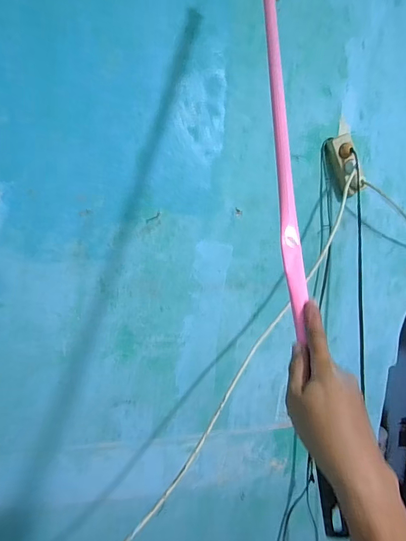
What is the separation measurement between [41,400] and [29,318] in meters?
0.208

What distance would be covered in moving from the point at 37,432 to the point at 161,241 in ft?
1.829

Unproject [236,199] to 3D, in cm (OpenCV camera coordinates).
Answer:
(8.7, -18.5, 90.5)

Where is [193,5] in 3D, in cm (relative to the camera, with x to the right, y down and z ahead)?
(-2.1, -62.4, 81.6)

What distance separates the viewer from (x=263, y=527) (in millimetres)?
1096

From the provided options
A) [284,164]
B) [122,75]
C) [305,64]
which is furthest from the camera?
[305,64]

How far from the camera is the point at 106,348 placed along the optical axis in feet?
2.834

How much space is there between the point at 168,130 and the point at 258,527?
1200 mm

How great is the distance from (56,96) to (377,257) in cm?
94.4

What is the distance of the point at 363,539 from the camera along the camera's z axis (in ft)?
0.860

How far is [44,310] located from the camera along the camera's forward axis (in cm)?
81.5

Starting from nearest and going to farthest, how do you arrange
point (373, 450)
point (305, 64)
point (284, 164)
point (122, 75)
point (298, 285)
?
1. point (373, 450)
2. point (298, 285)
3. point (284, 164)
4. point (122, 75)
5. point (305, 64)

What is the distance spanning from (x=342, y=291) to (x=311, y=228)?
210 mm

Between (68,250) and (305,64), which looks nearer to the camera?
(68,250)

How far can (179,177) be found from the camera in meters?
0.864

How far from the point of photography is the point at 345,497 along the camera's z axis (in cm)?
27.5

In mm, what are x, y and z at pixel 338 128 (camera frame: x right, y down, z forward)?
(374, -391, 958)

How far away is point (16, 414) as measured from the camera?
83.6 centimetres

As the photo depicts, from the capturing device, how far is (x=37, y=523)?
87.9cm

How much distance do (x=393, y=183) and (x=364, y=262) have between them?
245mm

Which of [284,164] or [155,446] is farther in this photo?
[155,446]

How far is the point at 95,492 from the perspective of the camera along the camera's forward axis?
0.919 meters

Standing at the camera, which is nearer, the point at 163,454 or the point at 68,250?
the point at 68,250
